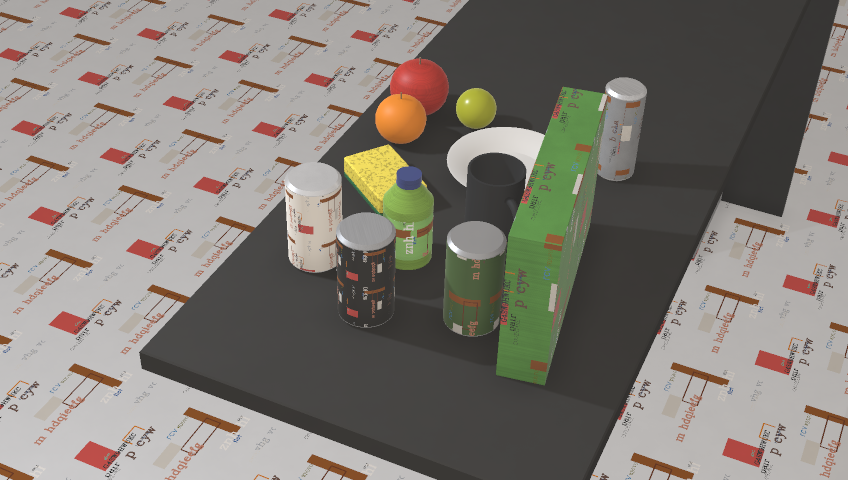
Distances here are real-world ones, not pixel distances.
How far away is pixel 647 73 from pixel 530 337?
2.305ft

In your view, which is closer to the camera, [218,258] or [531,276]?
[531,276]

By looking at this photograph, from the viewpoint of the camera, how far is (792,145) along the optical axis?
116.02 inches

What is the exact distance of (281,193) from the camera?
3.093 meters

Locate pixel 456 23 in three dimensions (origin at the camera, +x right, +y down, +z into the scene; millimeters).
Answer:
(52, -347, 1972)

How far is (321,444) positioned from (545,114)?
0.973 m

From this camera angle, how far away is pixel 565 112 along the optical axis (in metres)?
1.410

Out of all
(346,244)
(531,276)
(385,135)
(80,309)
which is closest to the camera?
(531,276)

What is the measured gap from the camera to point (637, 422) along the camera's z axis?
2.516 metres

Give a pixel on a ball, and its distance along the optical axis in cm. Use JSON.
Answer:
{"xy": [476, 108], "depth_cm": 169.6}

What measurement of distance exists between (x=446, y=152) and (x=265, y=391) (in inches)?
19.78

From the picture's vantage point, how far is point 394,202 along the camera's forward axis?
1.441 m

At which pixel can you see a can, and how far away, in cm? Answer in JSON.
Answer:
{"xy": [474, 278], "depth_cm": 134.1}

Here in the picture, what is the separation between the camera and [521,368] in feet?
4.385

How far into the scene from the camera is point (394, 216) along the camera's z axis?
4.739ft

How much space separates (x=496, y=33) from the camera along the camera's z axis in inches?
76.78

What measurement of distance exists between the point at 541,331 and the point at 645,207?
374 millimetres

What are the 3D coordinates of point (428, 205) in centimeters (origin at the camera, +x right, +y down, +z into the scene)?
(0.5, -4.1, 144.7)
